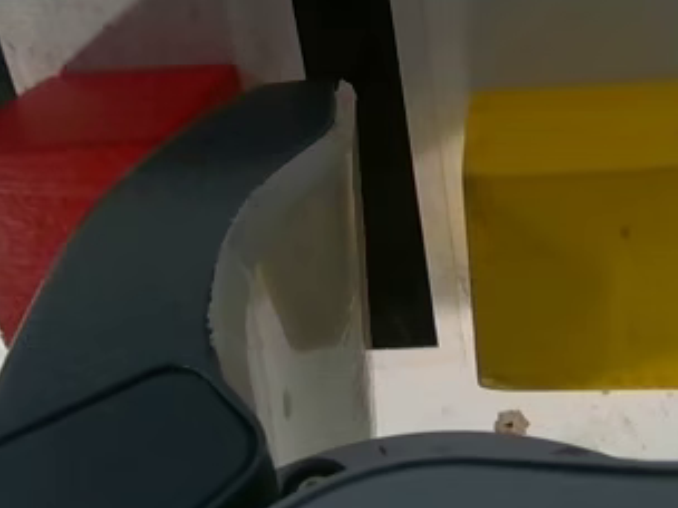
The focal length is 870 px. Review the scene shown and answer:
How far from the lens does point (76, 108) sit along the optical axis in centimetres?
15.5

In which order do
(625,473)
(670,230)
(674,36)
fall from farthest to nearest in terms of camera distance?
(674,36) > (670,230) > (625,473)

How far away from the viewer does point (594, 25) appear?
0.501 feet

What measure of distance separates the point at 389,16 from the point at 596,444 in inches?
4.25

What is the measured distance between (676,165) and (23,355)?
0.087 meters

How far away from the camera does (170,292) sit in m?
0.083

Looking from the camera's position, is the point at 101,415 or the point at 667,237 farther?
the point at 667,237

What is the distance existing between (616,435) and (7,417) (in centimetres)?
15.5

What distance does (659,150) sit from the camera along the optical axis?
0.124 meters

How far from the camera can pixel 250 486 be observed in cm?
6.8

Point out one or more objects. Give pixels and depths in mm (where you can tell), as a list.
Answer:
- yellow cube (603,230)
- red cube (72,174): 139 mm

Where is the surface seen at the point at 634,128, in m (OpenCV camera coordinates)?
(0.046, -0.020, 0.133)

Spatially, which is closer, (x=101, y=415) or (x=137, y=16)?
(x=101, y=415)

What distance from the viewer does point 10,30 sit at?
0.170 meters

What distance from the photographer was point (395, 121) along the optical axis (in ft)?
0.551

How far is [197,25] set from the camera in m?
0.164

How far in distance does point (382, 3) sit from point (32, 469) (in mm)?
112

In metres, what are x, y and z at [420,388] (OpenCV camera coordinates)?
(0.018, 0.030, 0.199)
